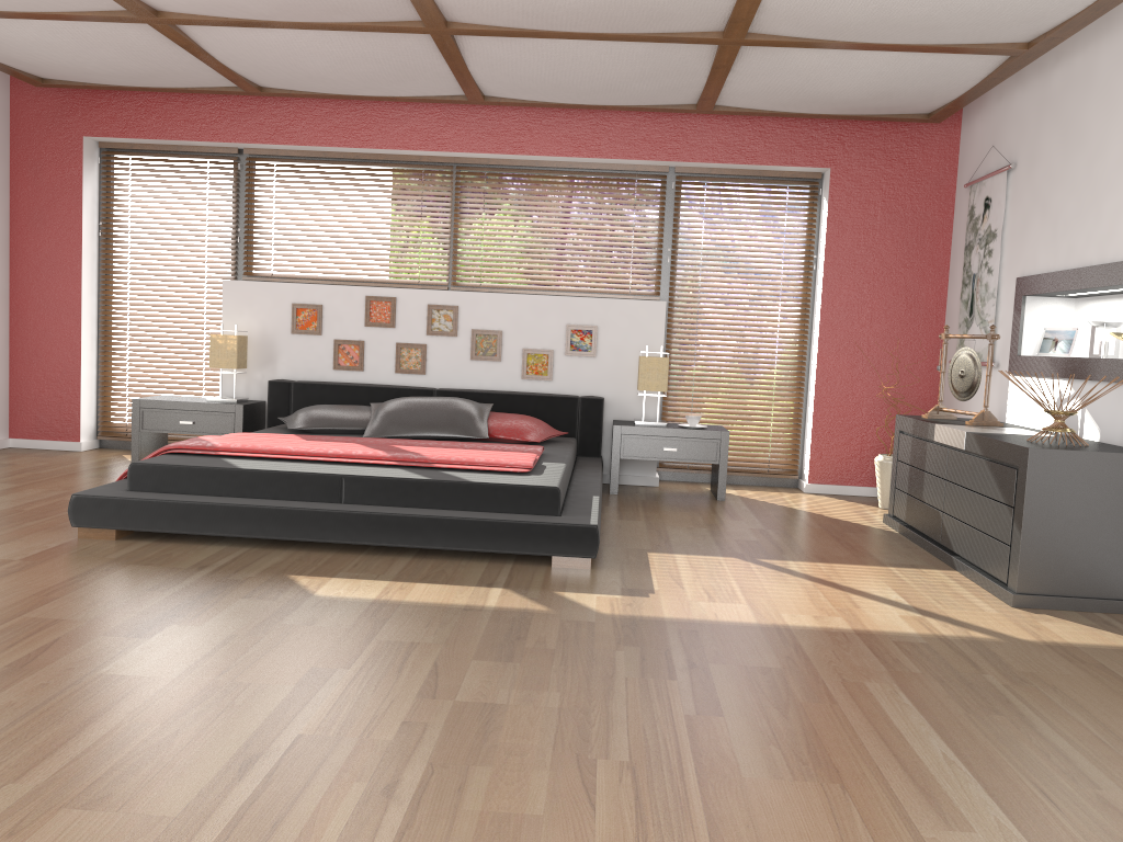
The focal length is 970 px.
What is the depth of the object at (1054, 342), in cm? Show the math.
Edges: (1037, 353), (1076, 329)
True size ≈ 23.4 cm
Size in the image = √((1076 - 1037)² + (353 - 329)²) = 46 px
Distance from the camera = focal length · true size / size in the image = 970 · 23.4 / 46 = 493.4 cm
